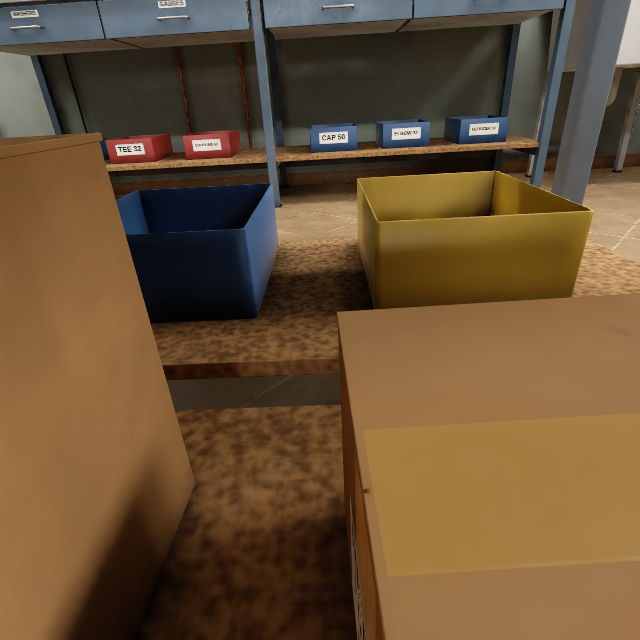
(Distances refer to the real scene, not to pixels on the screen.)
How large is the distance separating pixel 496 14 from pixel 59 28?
5.956 ft

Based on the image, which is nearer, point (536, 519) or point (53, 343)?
point (536, 519)

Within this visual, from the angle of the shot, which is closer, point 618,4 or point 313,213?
point 618,4

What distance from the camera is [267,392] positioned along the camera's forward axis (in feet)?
2.433

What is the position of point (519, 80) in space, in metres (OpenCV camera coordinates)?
(1.110, -1.332, 2.299)

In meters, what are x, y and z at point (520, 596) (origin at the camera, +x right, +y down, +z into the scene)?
(0.039, 0.054, 0.080)

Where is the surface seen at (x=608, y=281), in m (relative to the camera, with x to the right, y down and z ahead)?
(0.374, -0.050, 0.536)

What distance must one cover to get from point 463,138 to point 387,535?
7.303 feet

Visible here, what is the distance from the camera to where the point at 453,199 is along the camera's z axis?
2.290 feet

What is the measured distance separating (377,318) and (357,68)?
2.515m

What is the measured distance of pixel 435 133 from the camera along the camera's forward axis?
2.427 meters

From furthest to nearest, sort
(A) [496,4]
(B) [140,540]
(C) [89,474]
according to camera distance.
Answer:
(A) [496,4], (B) [140,540], (C) [89,474]

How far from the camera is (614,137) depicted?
2.432m

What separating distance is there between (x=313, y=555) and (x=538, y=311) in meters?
0.178

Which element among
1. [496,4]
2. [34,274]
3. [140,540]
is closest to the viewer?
[34,274]

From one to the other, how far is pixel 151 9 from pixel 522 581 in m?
2.178

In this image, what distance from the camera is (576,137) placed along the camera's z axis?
0.655 meters

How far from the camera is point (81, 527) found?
0.163 m

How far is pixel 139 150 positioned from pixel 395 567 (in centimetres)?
231.8

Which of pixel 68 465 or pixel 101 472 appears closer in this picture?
pixel 68 465

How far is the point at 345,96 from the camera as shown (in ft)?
7.677

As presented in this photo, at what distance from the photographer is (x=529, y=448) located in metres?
0.113

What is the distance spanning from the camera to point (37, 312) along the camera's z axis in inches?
5.60
